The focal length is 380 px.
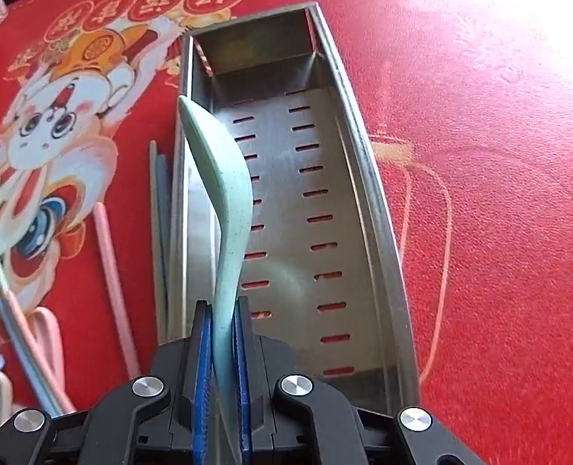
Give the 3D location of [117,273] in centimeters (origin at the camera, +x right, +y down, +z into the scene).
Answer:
(-9.8, 2.5, 20.5)

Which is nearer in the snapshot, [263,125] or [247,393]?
[247,393]

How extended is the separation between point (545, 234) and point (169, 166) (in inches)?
9.17

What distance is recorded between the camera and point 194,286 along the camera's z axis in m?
0.163

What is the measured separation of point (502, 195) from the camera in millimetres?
190

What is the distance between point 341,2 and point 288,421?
0.320 metres

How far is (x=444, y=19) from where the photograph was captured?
25.6 cm

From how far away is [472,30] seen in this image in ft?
0.810

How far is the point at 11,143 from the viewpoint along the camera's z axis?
0.284m

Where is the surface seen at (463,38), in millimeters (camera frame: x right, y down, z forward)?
(145, -147, 244)

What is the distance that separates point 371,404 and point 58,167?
27.2 cm

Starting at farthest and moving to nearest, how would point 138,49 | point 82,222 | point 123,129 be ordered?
point 138,49 > point 123,129 > point 82,222

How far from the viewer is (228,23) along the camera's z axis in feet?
0.748

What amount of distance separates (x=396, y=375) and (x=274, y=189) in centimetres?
12.3

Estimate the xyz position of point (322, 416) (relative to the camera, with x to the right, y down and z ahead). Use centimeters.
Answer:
(0.8, 3.6, 6.8)

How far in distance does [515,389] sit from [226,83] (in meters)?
0.263

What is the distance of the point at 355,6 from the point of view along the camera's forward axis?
27.6 centimetres

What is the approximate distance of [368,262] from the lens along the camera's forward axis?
0.187 metres

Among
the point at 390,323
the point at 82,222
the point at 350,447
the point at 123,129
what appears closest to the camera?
the point at 350,447

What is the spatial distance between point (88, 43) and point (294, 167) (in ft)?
0.959

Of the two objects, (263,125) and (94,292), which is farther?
(263,125)

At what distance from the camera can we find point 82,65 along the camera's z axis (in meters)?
0.312
